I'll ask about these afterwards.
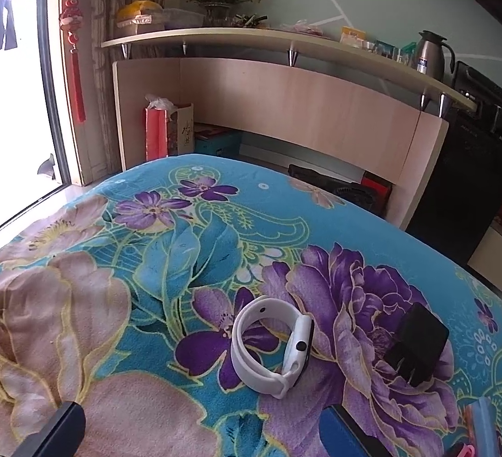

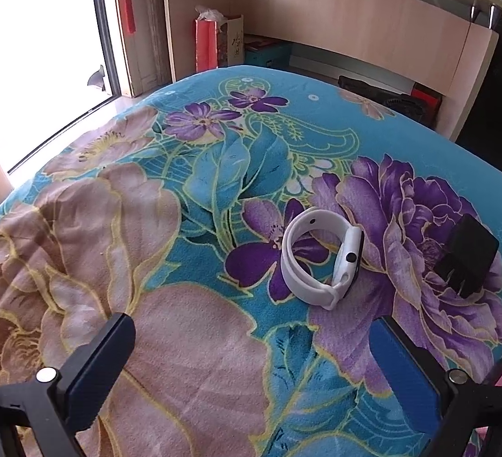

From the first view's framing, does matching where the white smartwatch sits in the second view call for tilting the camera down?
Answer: Yes.
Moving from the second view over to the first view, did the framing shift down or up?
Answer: Up.
